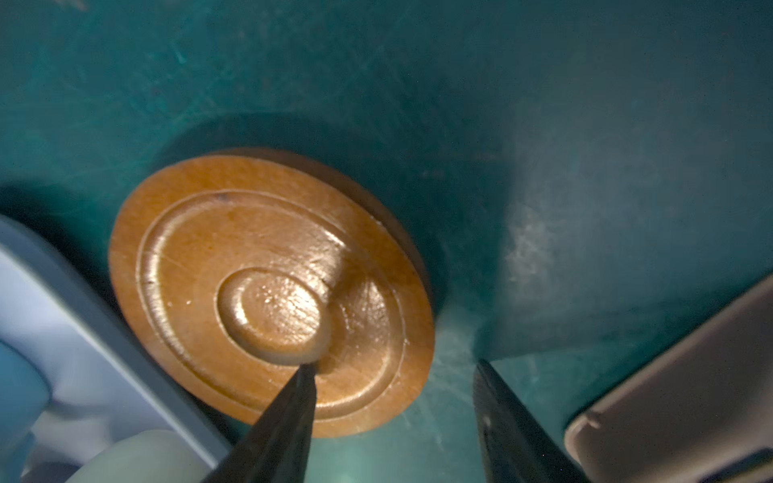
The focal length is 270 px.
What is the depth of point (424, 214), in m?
0.08
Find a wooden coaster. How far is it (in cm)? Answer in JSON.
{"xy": [267, 274], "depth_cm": 8.8}
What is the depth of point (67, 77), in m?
0.08
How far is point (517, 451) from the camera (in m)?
0.06
